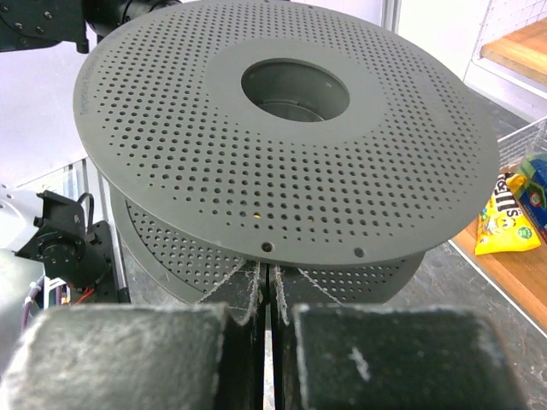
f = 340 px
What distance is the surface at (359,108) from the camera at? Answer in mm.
about 156 millimeters
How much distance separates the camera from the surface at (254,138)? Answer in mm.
about 134 millimeters
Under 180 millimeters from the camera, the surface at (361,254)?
yes
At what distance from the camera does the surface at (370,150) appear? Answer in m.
about 0.139 meters
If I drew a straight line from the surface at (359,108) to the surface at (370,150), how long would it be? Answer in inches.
about 1.1 inches
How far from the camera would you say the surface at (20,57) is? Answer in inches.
about 21.7 inches
